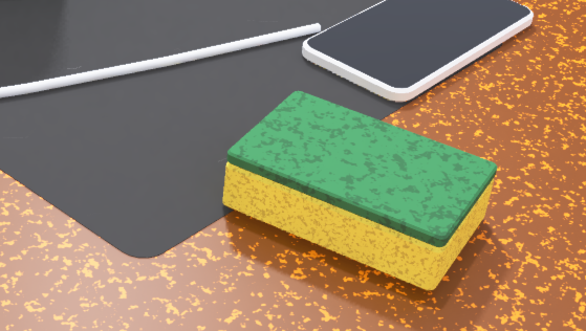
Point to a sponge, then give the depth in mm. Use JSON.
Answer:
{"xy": [360, 188], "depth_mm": 487}

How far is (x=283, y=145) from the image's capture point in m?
0.51

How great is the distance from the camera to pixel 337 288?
0.48m

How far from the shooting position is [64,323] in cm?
44.3

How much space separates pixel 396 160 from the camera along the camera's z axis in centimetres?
50.7

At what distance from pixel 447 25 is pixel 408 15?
24mm

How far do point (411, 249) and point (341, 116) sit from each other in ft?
0.28

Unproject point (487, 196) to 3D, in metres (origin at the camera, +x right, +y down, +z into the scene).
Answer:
(0.087, 0.014, 0.518)

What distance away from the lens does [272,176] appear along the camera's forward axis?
492mm

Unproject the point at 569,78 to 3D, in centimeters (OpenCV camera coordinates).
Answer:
(15.6, -4.9, 65.2)

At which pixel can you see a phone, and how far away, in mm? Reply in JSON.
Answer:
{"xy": [417, 37], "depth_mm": 653}

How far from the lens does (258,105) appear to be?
23.20 inches

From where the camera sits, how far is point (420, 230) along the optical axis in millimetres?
468

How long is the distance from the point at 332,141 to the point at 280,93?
9.5cm

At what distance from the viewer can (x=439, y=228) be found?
1.541 ft
